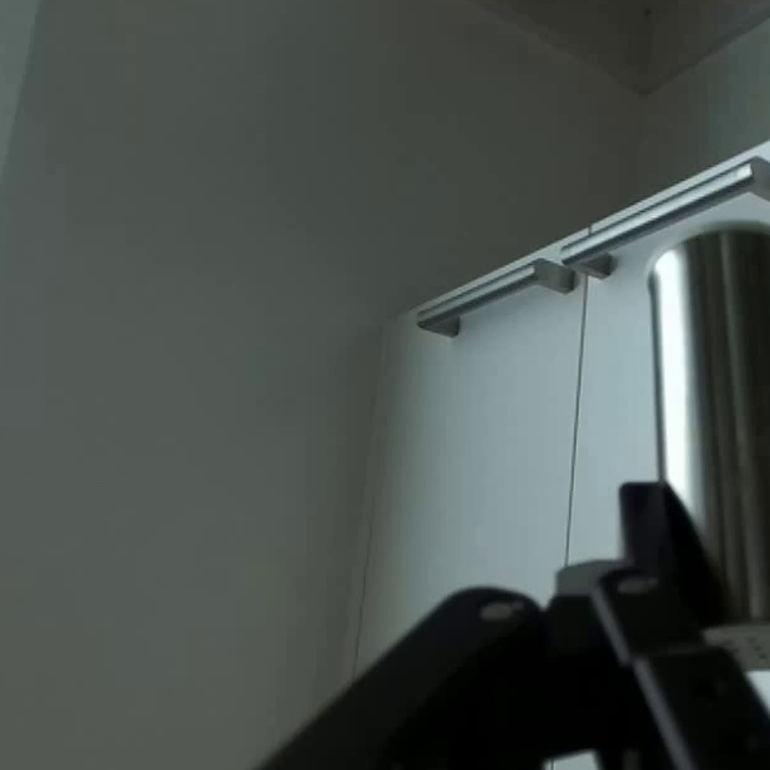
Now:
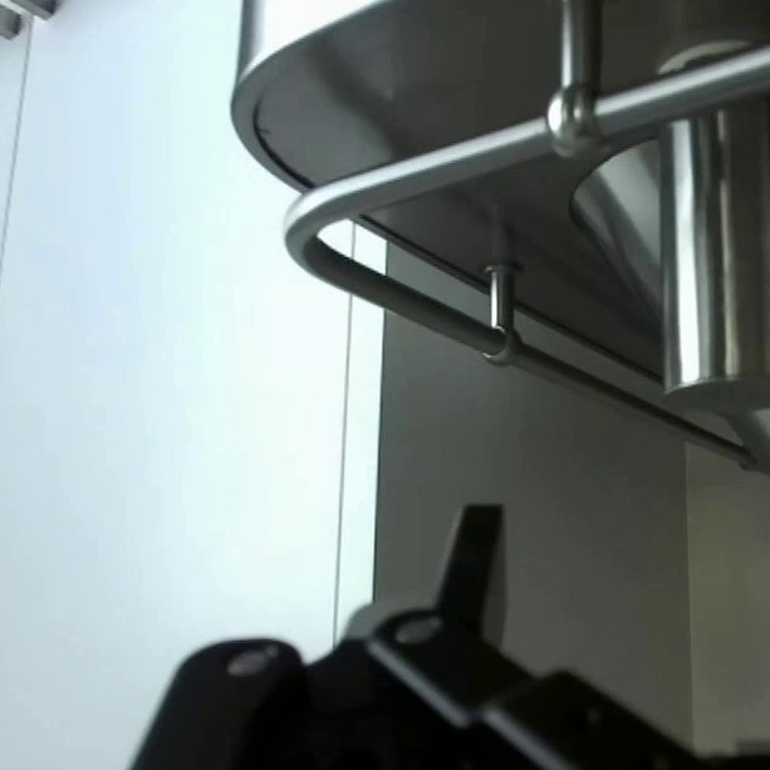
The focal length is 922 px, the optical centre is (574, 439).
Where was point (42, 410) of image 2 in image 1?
hidden
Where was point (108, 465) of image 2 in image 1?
hidden
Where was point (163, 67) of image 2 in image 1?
hidden
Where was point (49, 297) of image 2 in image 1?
hidden
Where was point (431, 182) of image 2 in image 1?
out of view
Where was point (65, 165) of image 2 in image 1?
[631, 432]
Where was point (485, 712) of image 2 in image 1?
on the gripper
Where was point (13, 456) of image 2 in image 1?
hidden
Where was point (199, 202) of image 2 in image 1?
out of view
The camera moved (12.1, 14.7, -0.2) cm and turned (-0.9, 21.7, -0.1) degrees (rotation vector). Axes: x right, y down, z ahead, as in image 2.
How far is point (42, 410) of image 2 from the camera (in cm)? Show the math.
In image 1: hidden, so can't triangulate
Depth by eye ≈ 50.4 cm
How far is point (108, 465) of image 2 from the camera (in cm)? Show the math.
In image 1: hidden, so can't triangulate
Depth by eye ≈ 46.7 cm
